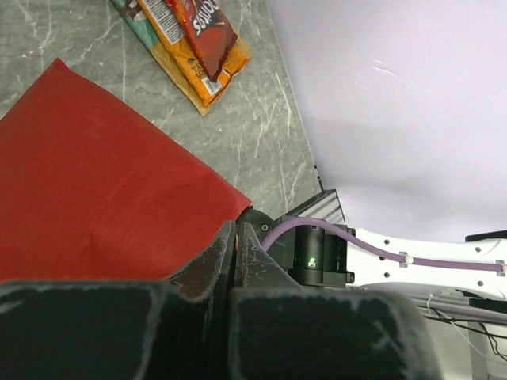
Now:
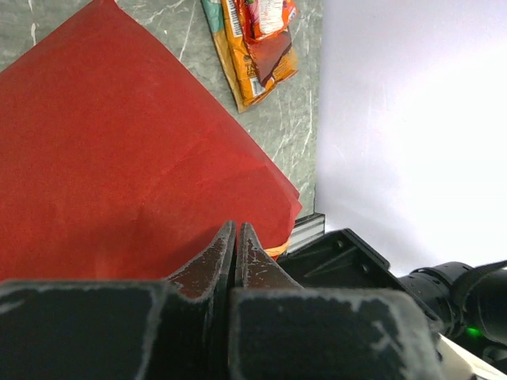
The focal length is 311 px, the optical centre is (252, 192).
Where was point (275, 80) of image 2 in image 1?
[230, 73]
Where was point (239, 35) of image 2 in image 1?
[175, 41]
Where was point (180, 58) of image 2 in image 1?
[123, 85]
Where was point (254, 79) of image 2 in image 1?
[206, 79]
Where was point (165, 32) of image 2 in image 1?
[101, 63]
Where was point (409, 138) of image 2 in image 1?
[389, 83]
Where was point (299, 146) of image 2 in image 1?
[282, 129]
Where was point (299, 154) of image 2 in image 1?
[285, 137]
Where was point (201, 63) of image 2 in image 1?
[147, 81]
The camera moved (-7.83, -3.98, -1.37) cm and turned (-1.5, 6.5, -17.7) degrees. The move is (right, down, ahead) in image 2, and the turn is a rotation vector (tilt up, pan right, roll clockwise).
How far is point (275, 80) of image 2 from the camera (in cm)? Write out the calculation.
Same point in image 1: (230, 73)
Lens distortion: small
Corrected for the turn = (230, 73) rotated by (1.5, -6.5, 17.7) degrees = (234, 56)
Parallax in x = 234 − 275 = -41 px
Pixels from centre = 234 − 252 = -18 px
Depth = (focal length × move right − pixels from centre × move ahead) / parallax = (311 × (-7.83) − (-18) × (-1.37)) / (-41) = (-2435.13 − 24.66) / (-41) = -2459.79 / (-41) = 60.0 cm
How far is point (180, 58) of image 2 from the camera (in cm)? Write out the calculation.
Same point in image 1: (123, 85)
Lens distortion: small
Corrected for the turn = (123, 85) rotated by (1.5, -6.5, 17.7) degrees = (122, 28)
Parallax in x = 122 − 180 = -58 px
Pixels from centre = 122 − 252 = -130 px
Depth = (focal length × move right − pixels from centre × move ahead) / parallax = (311 × (-7.83) − (-130) × (-1.37)) / (-58) = (-2435.13 − 178.1) / (-58) = -2613.23 / (-58) = 45.1 cm
